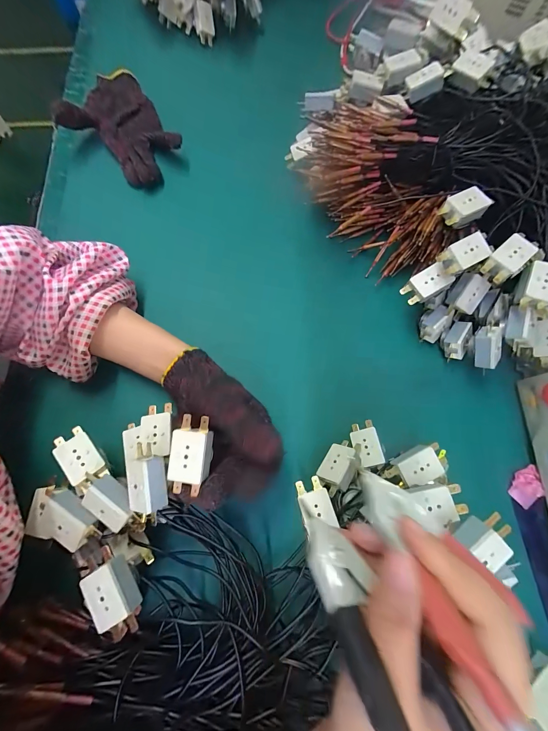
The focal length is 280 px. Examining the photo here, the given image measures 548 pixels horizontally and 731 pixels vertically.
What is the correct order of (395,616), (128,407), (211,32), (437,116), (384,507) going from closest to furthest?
(395,616) < (384,507) < (128,407) < (437,116) < (211,32)

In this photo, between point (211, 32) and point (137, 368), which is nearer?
point (137, 368)

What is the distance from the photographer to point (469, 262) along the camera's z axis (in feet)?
0.92

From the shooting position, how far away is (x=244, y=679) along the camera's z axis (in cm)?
20.2

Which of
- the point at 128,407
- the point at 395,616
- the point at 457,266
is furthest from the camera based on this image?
the point at 128,407

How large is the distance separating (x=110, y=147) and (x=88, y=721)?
1.976ft

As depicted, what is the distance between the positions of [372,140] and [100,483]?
17.35 inches

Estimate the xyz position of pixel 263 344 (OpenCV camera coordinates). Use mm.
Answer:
(-26, -50, 668)

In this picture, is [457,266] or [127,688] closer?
[127,688]

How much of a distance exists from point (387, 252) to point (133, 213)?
444 millimetres

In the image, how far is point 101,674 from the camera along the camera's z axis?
0.21 meters

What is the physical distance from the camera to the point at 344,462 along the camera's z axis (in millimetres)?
272

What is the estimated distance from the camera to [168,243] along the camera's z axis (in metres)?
0.56

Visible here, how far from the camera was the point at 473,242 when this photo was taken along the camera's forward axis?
0.914 ft

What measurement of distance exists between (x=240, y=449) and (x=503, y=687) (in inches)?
6.92

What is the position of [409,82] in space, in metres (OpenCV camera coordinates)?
(0.172, -0.359, 0.361)

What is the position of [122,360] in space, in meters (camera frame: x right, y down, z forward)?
(-0.160, -0.005, 0.300)

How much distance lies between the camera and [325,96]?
361 mm

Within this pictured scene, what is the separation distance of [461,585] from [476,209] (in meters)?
0.33

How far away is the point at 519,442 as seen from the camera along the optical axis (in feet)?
1.08

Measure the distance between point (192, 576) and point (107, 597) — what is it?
0.07 m

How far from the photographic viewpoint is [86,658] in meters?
0.22

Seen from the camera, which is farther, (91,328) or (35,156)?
(35,156)
